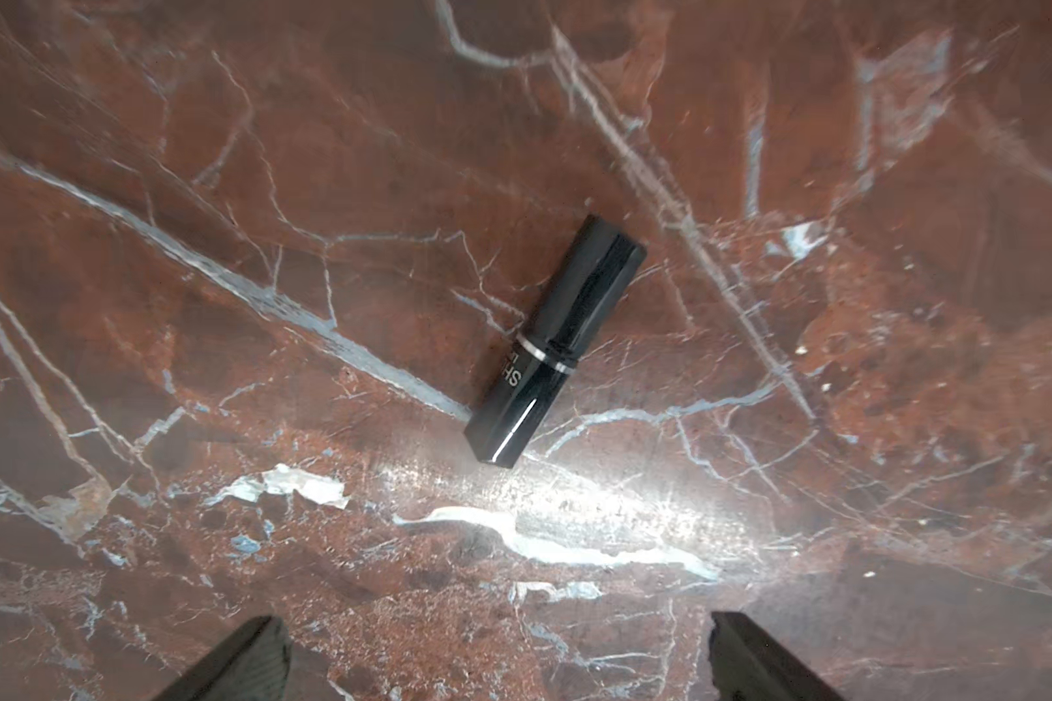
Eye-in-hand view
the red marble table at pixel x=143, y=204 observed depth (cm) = 14
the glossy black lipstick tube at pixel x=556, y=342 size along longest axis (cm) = 8
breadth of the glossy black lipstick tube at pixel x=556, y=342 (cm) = 2
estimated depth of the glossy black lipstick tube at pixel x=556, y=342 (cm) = 13
